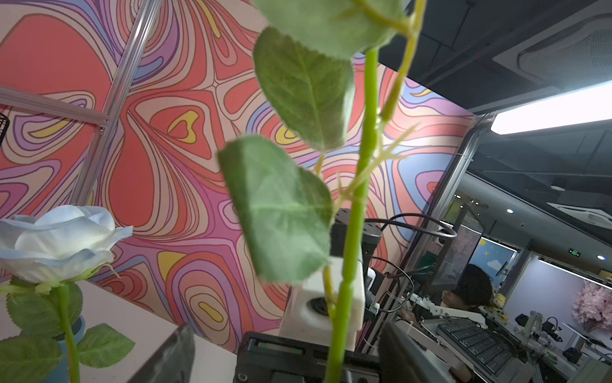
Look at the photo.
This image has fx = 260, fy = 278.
<question>what is distance of the spot at pixel (463, 207) to the camera
A rough figure will do.</question>
<answer>690 mm</answer>
<question>Order the spot at pixel (126, 63) and the spot at pixel (55, 218) by distance to the camera: which is closest?</question>
<answer>the spot at pixel (55, 218)</answer>
<question>Which is nearer to the camera, would you say: the spot at pixel (33, 152) or the spot at pixel (44, 312)?</question>
<answer>the spot at pixel (44, 312)</answer>
<question>How far is the spot at pixel (33, 152) to the spot at pixel (205, 268)? A rough figure will do.</question>
<answer>521 mm</answer>
<question>Next, the distance between the spot at pixel (463, 207) and the spot at pixel (3, 201). A rough figure will do.</question>
<answer>1132 mm</answer>
